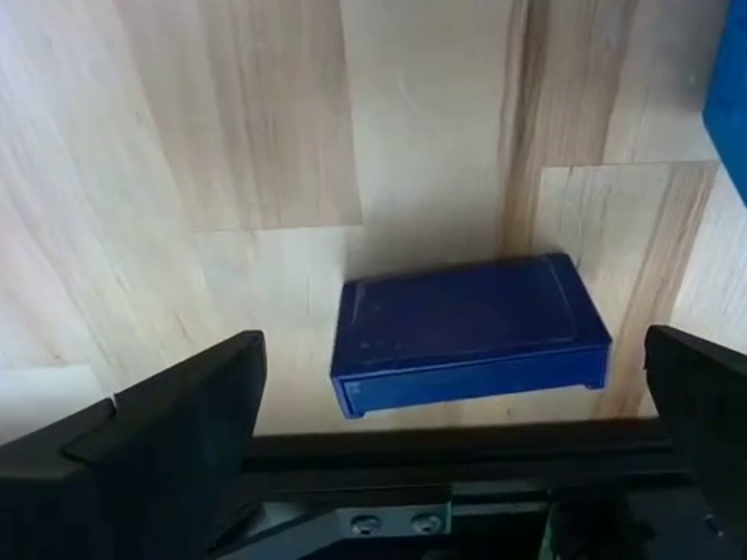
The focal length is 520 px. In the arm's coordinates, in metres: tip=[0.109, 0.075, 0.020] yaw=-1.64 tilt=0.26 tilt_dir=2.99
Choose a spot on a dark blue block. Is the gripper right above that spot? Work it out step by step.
Dark blue block: pixel (469, 332)
Going straight down, the gripper lands at: (463, 303)
Offset right in the picture ≈ 0.001 m
Offset up in the picture ≈ -0.004 m
Picture right, in the arm's axes = (cos(yaw), sin(yaw)) = (cos(-1.64), sin(-1.64)) = (-0.069, -0.998)
Picture up, in the arm's axes = (-sin(yaw), cos(yaw)) = (0.998, -0.069)
Move = offset right × picture right + offset up × picture up = 0.001 × (-0.069, -0.998) + (-0.004) × (0.998, -0.069) = (-0.004, -0.001) m
Target = tip + move = (0.109, 0.075) + (-0.004, -0.001) = (0.105, 0.074) m
Length of the move = √((-0.004)² + (-0.001)²) = 0.004 m
Lined up (within 0.02 m)? 0.004 < 0.02, so yes
